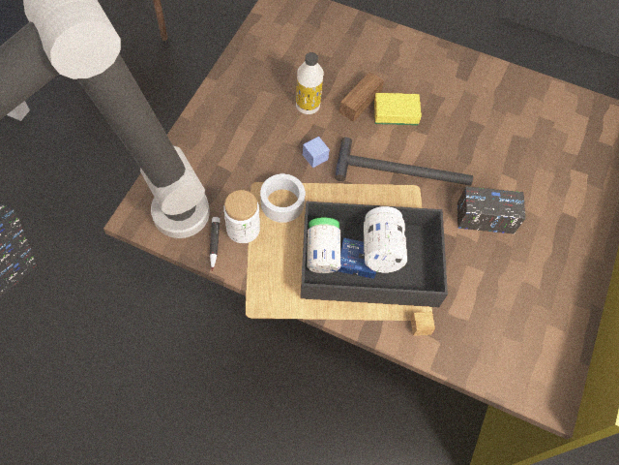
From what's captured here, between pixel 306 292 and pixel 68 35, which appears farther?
pixel 306 292

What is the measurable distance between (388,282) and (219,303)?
3.061 ft

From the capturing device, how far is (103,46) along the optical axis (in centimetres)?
86.2

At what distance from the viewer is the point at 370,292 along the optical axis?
130.9 cm

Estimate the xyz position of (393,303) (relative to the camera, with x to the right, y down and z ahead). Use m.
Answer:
(0.180, 0.153, 1.361)

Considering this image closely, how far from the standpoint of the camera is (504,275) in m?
1.41

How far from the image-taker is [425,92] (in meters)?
1.64

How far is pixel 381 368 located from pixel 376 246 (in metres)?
0.91

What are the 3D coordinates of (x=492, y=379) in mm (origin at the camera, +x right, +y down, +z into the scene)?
(375, 300, 1303)

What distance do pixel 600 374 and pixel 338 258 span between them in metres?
0.56

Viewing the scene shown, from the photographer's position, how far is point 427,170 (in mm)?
1499

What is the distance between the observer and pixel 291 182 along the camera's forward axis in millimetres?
1447

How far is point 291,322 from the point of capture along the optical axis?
7.068ft

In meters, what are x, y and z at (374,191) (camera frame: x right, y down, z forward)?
(0.154, -0.097, 1.494)

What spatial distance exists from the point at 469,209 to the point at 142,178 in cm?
75.4

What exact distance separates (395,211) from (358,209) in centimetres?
9.0

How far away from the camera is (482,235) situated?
145.4 cm

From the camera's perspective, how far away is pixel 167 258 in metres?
1.40

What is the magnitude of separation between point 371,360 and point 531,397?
2.814 feet
